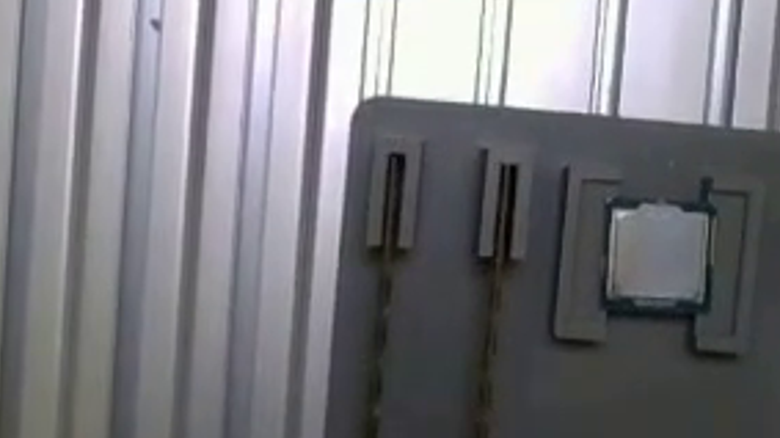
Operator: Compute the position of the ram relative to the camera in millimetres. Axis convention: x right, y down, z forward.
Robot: 34, 45, 365
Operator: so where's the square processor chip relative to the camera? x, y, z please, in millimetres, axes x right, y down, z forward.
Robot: 89, 8, 356
